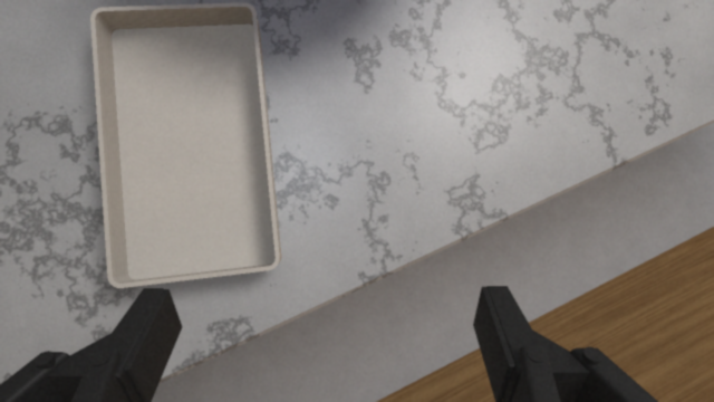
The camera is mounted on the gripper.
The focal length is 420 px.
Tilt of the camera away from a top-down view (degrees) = 9
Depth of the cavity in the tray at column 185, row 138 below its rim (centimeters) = 1.6
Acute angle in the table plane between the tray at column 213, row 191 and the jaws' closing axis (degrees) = 84
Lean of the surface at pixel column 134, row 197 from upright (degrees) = 90
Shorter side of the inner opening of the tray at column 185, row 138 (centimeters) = 6.6
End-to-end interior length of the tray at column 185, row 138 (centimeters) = 11.7
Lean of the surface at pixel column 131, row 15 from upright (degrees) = 2
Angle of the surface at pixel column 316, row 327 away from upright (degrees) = 90
